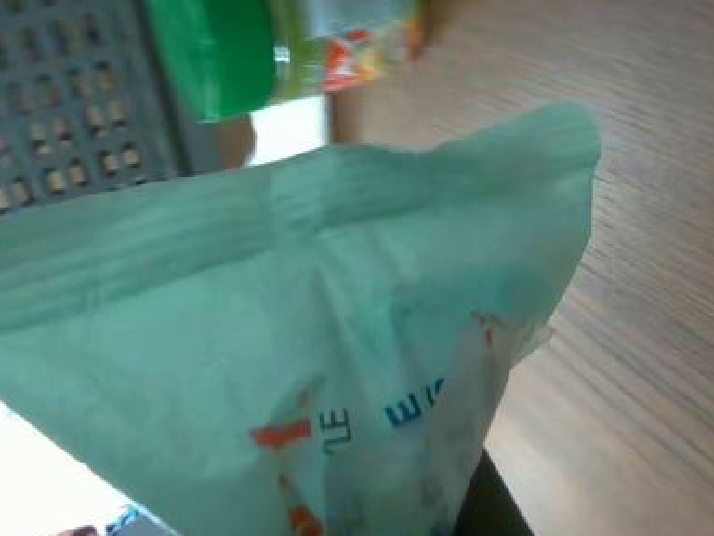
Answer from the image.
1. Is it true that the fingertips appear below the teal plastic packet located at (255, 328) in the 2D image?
yes
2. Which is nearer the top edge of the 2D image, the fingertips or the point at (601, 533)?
the fingertips
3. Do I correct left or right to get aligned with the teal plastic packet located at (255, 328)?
left
